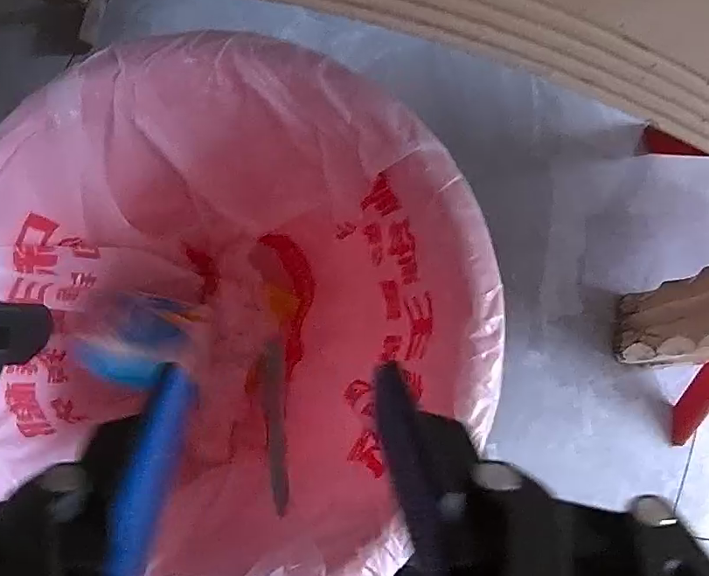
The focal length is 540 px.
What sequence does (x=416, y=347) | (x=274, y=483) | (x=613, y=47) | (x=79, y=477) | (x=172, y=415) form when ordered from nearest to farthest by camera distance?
(x=79, y=477), (x=172, y=415), (x=613, y=47), (x=416, y=347), (x=274, y=483)

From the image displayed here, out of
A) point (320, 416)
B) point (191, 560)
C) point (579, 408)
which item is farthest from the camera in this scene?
point (579, 408)

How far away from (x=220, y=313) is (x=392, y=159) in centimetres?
20.5

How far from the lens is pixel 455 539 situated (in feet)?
0.236

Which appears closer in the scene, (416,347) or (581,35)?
(581,35)

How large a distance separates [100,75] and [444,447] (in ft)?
0.711

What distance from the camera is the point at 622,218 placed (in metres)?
0.534

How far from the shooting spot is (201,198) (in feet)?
1.068

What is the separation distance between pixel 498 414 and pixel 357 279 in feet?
0.767

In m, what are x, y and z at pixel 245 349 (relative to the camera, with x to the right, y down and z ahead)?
(-0.080, 0.046, 0.392)

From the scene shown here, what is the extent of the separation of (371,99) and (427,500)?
183 millimetres

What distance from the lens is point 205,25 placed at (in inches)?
20.31

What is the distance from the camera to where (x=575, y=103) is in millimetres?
553

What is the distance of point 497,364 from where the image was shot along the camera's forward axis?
21.1 centimetres

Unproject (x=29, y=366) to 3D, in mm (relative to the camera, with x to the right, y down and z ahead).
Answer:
(-174, 46, 252)

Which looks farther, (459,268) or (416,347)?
(416,347)

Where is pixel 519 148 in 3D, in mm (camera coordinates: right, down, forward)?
(175, -142, 532)

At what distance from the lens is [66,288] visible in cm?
26.0

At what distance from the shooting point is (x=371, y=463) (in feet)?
0.803

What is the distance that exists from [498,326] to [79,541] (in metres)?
0.179

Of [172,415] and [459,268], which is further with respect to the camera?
[459,268]

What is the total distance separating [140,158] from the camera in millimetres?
266

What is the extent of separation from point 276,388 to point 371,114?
23.6cm
